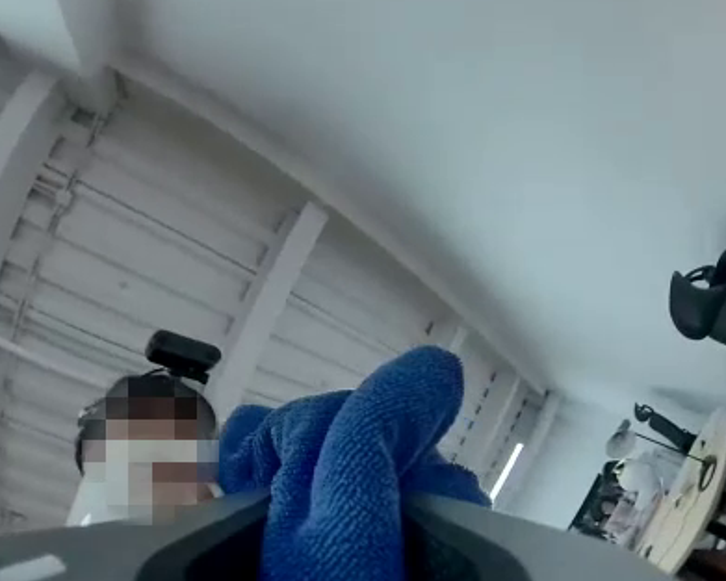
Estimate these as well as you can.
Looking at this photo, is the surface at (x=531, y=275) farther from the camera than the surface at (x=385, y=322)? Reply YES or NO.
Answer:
NO
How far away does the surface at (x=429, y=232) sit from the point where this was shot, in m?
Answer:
1.54 metres
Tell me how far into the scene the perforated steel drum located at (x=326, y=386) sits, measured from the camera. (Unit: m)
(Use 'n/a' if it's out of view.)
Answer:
n/a
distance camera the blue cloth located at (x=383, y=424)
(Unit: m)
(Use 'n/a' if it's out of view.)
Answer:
0.08 metres
